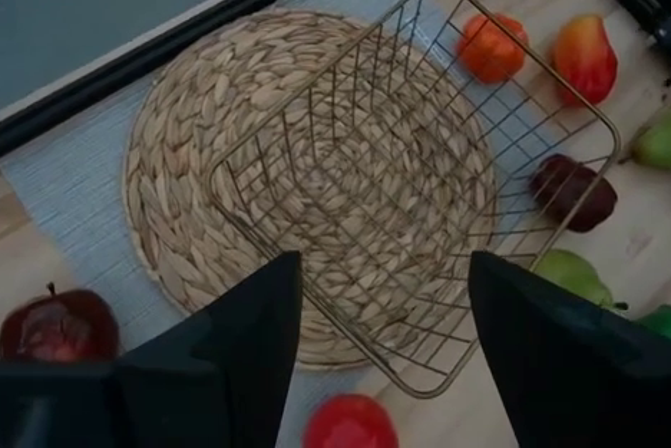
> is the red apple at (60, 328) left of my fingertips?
yes
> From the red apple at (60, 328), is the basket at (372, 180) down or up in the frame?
up
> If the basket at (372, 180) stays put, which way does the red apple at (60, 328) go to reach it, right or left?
right
